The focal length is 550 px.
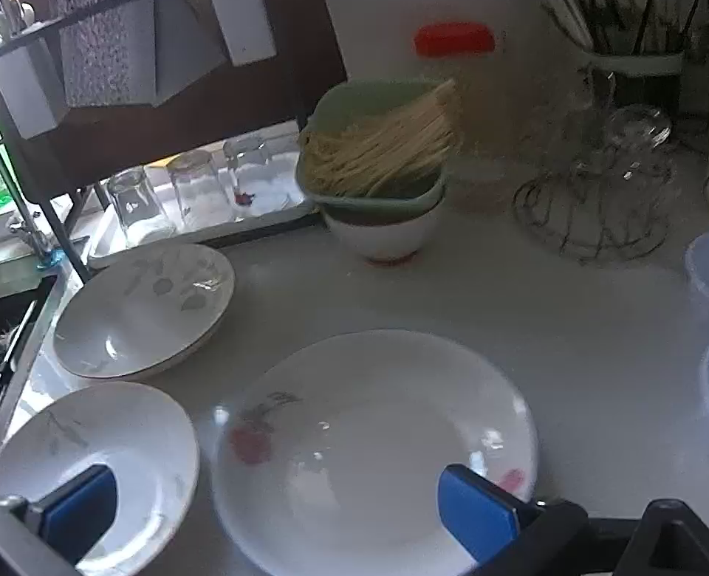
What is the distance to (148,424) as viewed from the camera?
37.0cm

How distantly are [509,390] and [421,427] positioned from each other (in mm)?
64

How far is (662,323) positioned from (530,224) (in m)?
0.171

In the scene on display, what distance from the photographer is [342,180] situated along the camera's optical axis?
1.531 feet

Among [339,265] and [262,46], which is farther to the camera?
[339,265]

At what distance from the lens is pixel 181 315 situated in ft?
1.625

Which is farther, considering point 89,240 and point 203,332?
point 89,240

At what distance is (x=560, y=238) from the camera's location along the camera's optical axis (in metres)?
0.507

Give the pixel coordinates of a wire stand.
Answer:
[591,194]

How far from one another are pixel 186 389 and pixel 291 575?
0.674 feet

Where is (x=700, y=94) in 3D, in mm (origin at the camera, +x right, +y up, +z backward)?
(490, 277, -618)

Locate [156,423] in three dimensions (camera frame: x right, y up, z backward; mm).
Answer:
(-142, -97, -366)

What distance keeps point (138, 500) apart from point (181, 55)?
38.8 cm

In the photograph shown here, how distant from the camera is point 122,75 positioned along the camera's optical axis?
1.475 feet

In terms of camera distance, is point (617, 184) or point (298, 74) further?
point (298, 74)

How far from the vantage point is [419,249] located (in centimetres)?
50.3

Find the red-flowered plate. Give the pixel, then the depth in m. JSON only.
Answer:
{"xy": [374, 460], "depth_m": 0.345}

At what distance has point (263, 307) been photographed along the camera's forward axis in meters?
0.491

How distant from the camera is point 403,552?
11.54 inches
